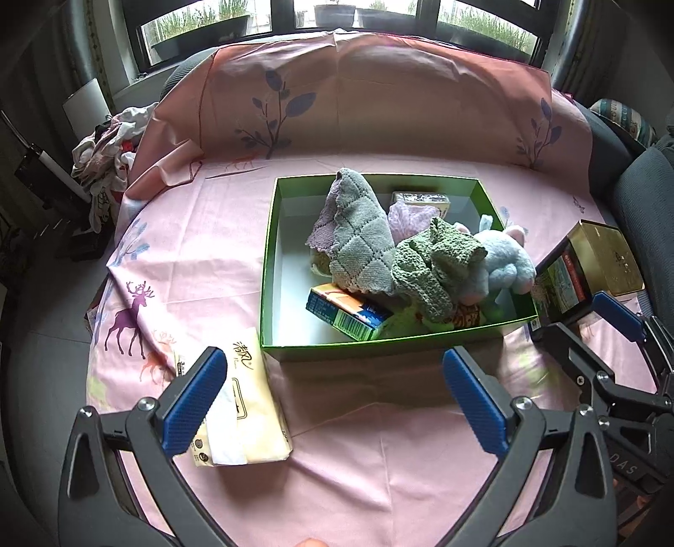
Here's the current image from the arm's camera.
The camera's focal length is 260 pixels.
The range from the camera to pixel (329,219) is 29cm.
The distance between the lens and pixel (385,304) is 25cm.
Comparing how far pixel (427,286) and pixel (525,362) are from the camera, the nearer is pixel (427,286).
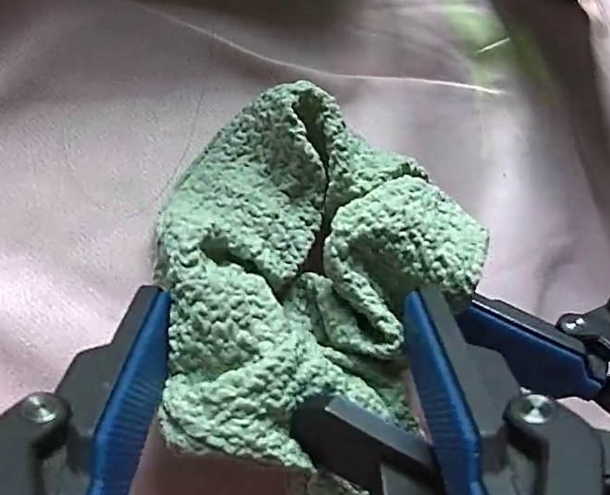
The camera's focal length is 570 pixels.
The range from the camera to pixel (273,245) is 13cm.
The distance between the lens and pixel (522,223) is 21cm.
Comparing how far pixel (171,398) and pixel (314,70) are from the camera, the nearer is pixel (171,398).
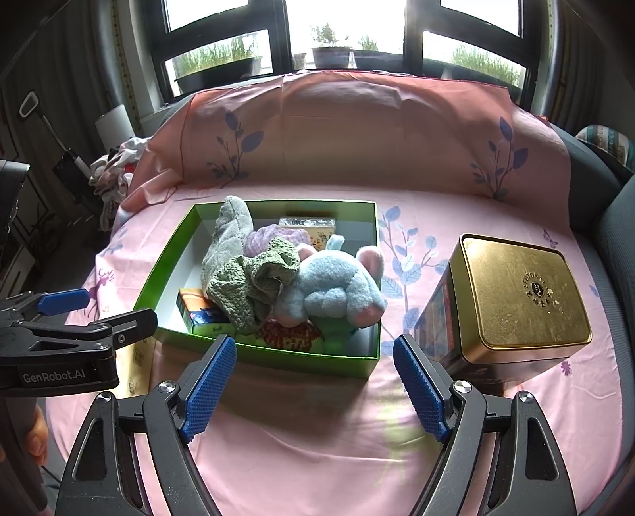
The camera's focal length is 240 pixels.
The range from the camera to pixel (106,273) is 35cm.
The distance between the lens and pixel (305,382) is 24cm.
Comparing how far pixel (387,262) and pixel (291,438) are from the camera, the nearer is pixel (291,438).
